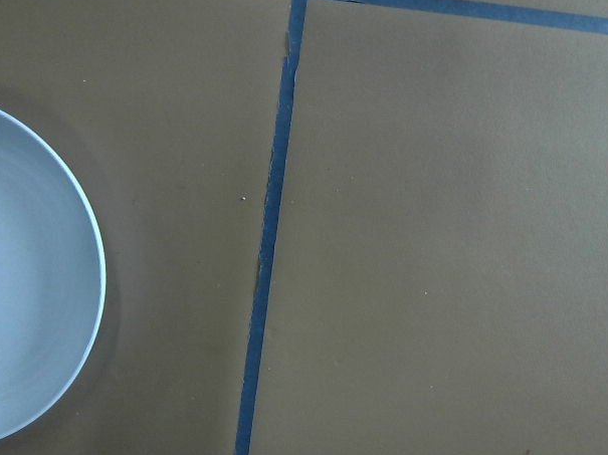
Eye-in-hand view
the spot at 501,419 z-depth (cm): 31.1
the spot at 234,340 z-depth (cm): 31.1
the spot at 171,394 z-depth (cm): 31.3
the spot at 46,277 z-depth (cm): 30.3
